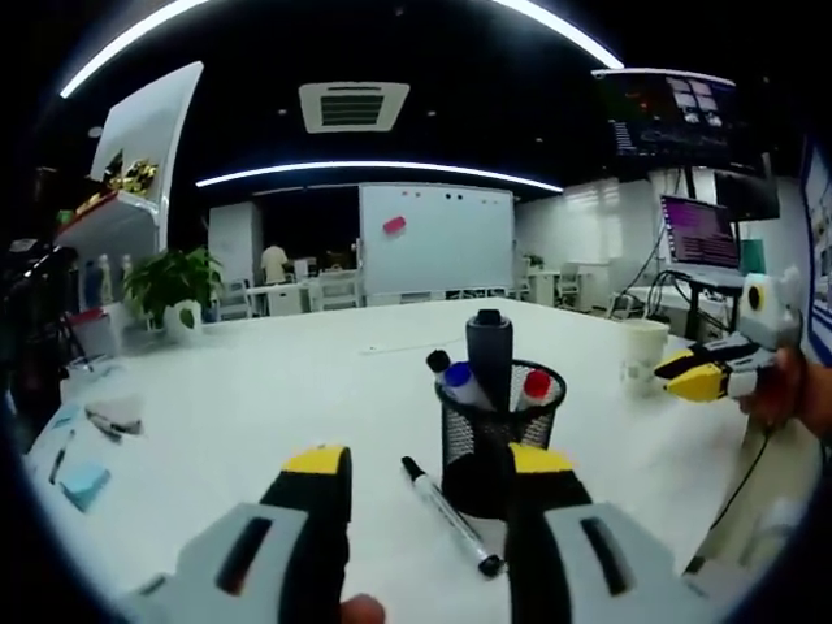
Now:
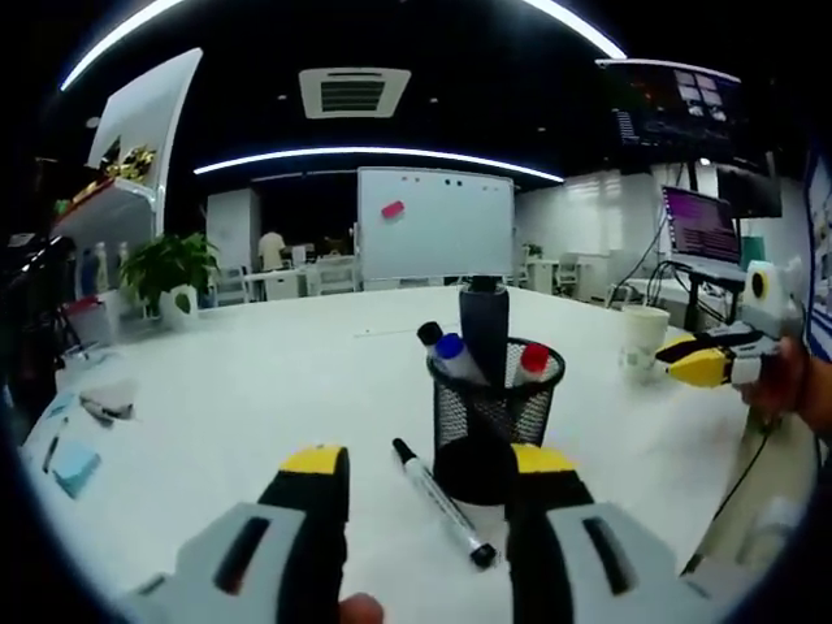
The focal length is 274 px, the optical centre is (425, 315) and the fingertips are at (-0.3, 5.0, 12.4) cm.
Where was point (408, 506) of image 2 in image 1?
[419, 522]
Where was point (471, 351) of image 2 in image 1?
[477, 379]
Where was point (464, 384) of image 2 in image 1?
[472, 409]
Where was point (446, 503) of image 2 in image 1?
[455, 517]
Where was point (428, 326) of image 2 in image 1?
[436, 355]
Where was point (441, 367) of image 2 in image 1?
[449, 393]
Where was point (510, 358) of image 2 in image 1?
[514, 383]
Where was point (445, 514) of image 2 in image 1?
[454, 527]
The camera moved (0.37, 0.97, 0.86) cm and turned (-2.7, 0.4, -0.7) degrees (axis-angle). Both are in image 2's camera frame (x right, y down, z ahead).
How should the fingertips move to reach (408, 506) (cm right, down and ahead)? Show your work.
Same point in image 1: (419, 522)
Lens distortion: too large to triangulate
Depth ≈ 15.6 cm
Right of the camera ≈ -1.1 cm
Down from the camera ≈ 13.3 cm
From the fingertips = (right, down, depth) − fingertips = (-1.1, 13.3, 15.6) − (-0.3, 5.0, 12.4) = (-0.8, 8.3, 3.2) cm
Between the fingers? no
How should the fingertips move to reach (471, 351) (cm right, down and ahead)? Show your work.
Same point in image 1: (477, 379)
Lens distortion: too large to triangulate
Depth ≈ 14.0 cm
Right of the camera = (x − centre x) × depth / focal length = (471 − 425) × 14.0 / 274 = 2.4 cm
Down from the camera = (y − centre y) × depth / focal length = (351 − 315) × 14.0 / 274 = 1.8 cm
From the fingertips = (right, down, depth) − fingertips = (2.4, 1.8, 14.0) − (-0.3, 5.0, 12.4) = (2.7, -3.2, 1.6) cm
Between the fingers? no
